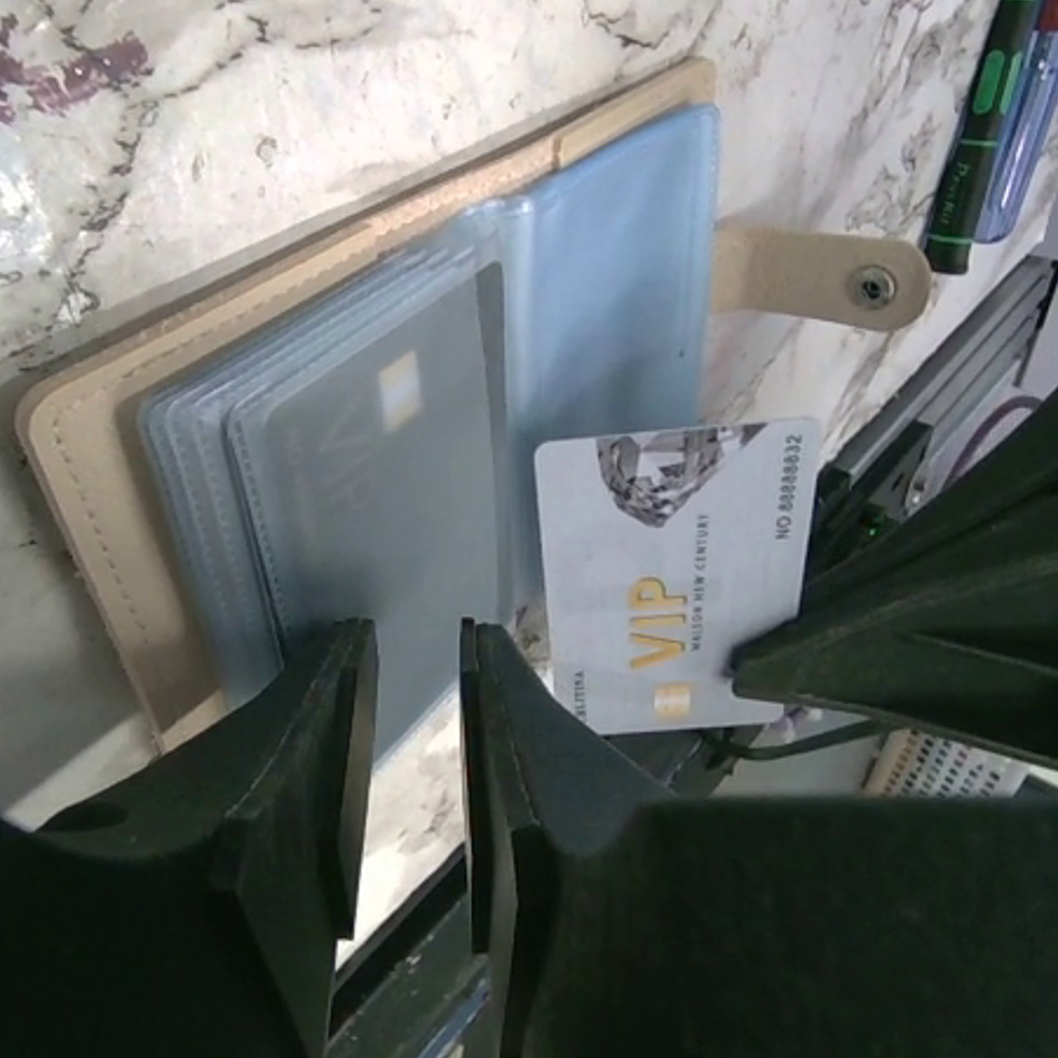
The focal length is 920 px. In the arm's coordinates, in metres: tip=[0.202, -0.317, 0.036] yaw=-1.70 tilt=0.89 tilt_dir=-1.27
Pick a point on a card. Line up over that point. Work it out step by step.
Card: pixel (674, 529)
Spot straight below the gripper: (367, 617)
Offset right in the image ≈ 0.064 m
Offset up in the image ≈ -0.003 m
Image right, in the arm's axes = (cos(yaw), sin(yaw)) = (cos(-1.70), sin(-1.70)) = (-0.129, -0.992)
Image up, in the arm's axes = (-sin(yaw), cos(yaw)) = (0.992, -0.129)
Move = offset right × image right + offset up × image up = 0.064 × (-0.129, -0.992) + (-0.003) × (0.992, -0.129) = (-0.011, -0.063) m
Goal = tip + move = (0.202, -0.317) + (-0.011, -0.063) = (0.191, -0.380) m
Length of the move = √((-0.011)² + (-0.063)²) = 0.064 m
Lined up before the move (within 0.02 m)? 0.064 ≥ 0.02, so no
